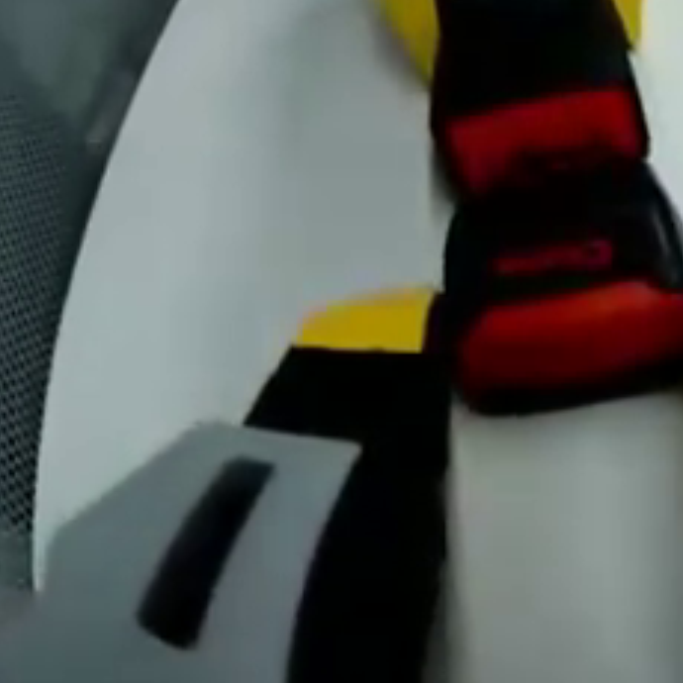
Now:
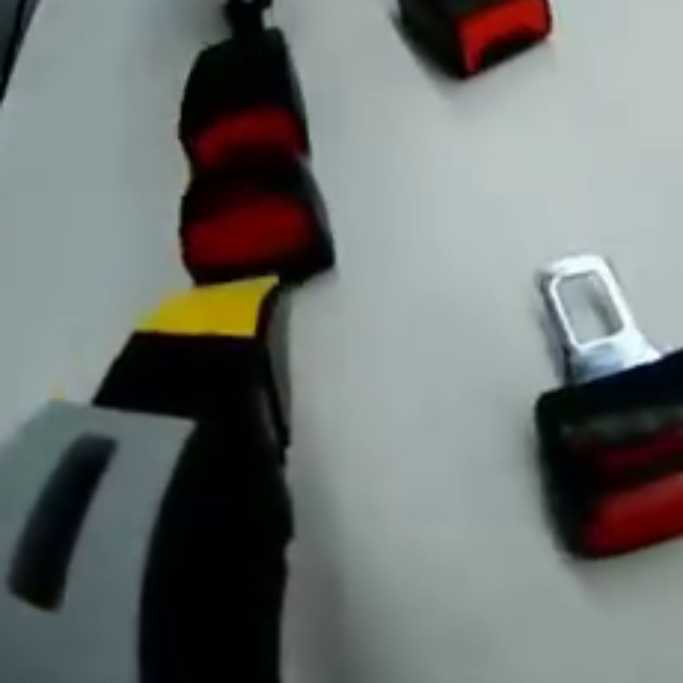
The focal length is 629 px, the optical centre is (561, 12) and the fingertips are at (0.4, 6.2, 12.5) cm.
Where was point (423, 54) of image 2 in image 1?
out of view
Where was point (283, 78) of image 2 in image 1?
[603, 40]
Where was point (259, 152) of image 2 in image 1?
[588, 151]
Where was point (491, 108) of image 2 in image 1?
out of view
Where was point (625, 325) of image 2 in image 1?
out of view
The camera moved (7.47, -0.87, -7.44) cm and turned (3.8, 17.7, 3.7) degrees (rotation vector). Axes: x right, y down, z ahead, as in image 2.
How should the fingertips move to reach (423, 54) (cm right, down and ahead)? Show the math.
In image 1: out of view, so can't triangulate
Estimated depth ≈ 27.9 cm
Right of the camera ≈ -6.3 cm
Down from the camera ≈ 1.9 cm
From the fingertips = (right, down, depth) − fingertips = (-6.3, 1.9, 27.9) − (0.4, 6.2, 12.5) = (-6.7, -4.3, 15.4) cm
Is that point where the fingertips would close? no
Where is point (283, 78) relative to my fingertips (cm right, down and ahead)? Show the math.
In image 1: (603, 40)
Lens distortion: too large to triangulate
Estimated depth ≈ 22.8 cm
Right of the camera ≈ -10.9 cm
Down from the camera ≈ 2.6 cm
From the fingertips = (right, down, depth) − fingertips = (-10.9, 2.6, 22.8) − (0.4, 6.2, 12.5) = (-11.3, -3.6, 10.3) cm
Is that point where the fingertips would close? no
